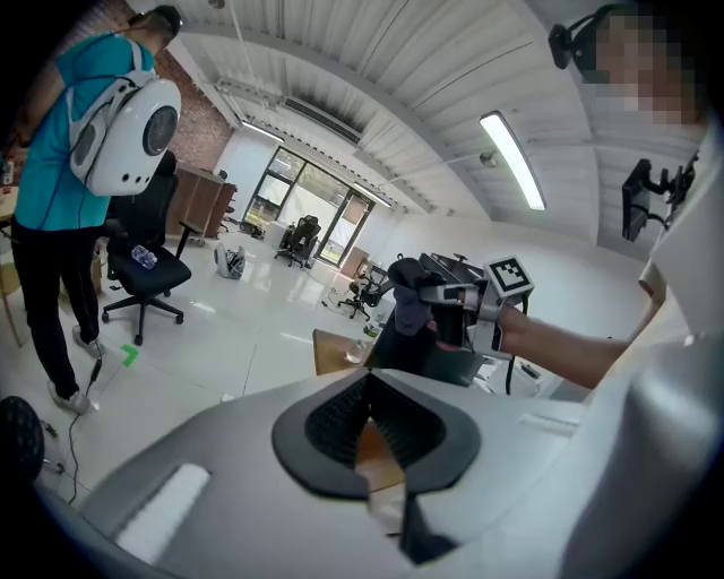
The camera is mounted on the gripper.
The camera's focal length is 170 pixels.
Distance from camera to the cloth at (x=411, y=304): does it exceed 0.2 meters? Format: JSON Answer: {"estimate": true}
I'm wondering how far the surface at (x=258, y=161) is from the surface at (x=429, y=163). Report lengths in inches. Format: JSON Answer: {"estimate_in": 172.0}
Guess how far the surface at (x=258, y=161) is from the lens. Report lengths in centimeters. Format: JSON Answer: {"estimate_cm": 360.2}
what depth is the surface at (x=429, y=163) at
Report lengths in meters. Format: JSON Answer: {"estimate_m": 2.335}
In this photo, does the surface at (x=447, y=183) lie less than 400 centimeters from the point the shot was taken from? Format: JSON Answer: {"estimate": true}
